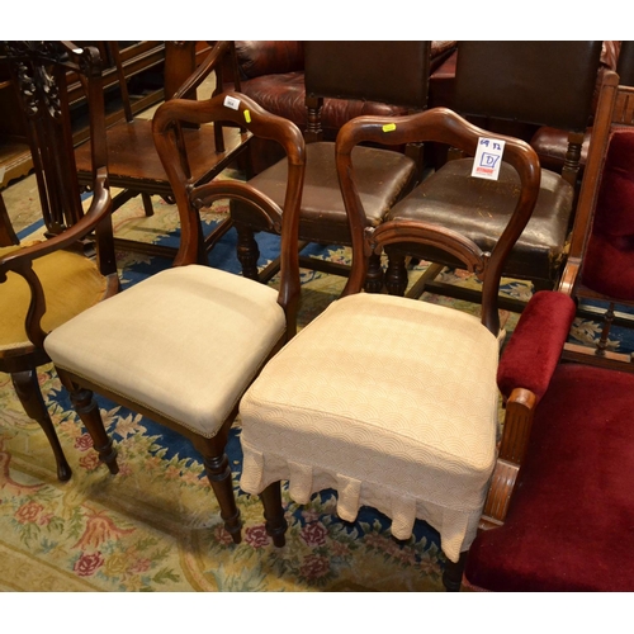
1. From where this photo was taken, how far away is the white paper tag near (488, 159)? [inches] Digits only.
70.1
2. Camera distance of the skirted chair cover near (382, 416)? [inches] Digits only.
65.6
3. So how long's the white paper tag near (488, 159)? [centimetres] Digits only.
7.8
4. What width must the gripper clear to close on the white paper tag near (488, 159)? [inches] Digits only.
2.0
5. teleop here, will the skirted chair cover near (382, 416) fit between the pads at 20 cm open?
Nope
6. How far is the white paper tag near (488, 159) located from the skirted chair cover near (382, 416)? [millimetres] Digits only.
534
